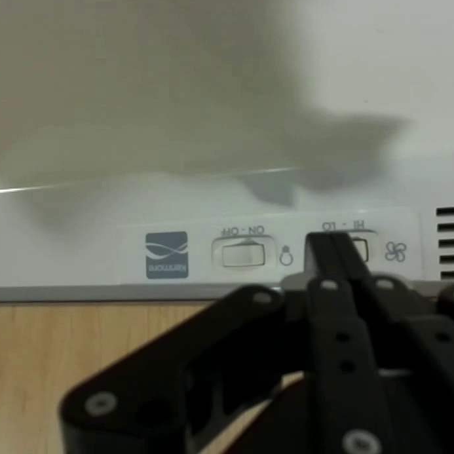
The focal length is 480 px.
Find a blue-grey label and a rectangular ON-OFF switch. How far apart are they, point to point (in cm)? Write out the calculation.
Blue-grey label: at (168, 266), depth ≈ 23.6 cm
Rectangular ON-OFF switch: at (240, 255), depth ≈ 22.6 cm
Gap across the image ≈ 3.6 cm
Depth gap = 23.6 − 22.6 = 1.0 cm
Straight-line distance = √(gap across the image² + depth gap²) = √(3.6² + 1.0²) = 3.7 cm
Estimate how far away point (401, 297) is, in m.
0.122
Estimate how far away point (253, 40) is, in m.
0.158
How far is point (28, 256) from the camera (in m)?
0.261
